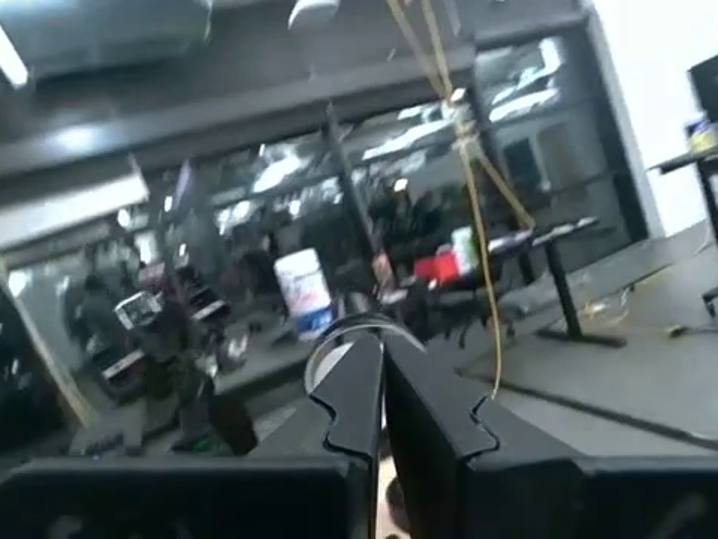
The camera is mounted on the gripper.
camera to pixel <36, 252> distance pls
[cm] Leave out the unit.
295.9
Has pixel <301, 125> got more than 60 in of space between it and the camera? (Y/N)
Y
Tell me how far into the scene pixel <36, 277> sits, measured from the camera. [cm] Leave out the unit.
296.1
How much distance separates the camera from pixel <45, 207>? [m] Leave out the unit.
2.965
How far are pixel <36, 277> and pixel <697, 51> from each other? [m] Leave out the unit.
4.938
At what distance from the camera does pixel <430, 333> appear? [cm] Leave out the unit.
395.5
